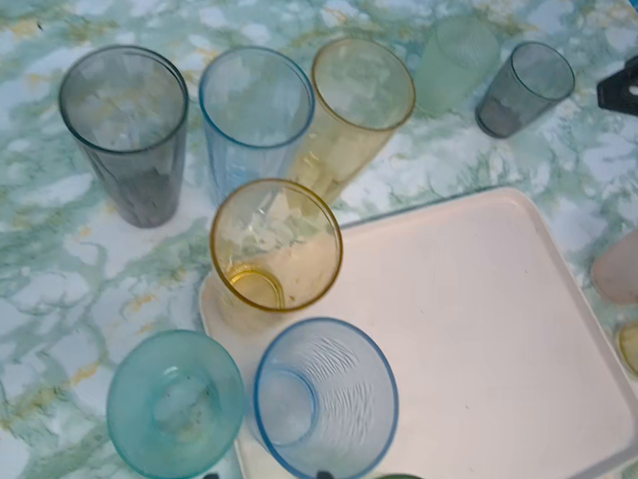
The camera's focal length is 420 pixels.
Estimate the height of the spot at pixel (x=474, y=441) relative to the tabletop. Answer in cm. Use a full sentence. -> Relative to the tabletop, the height of the spot at pixel (x=474, y=441) is 0.0 cm.
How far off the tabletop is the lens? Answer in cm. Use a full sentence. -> The lens's height over the tabletop is 38.2 cm.
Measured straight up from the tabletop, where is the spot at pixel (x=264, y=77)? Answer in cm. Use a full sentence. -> Measured up from the tabletop, the spot at pixel (x=264, y=77) is at 12.4 cm.
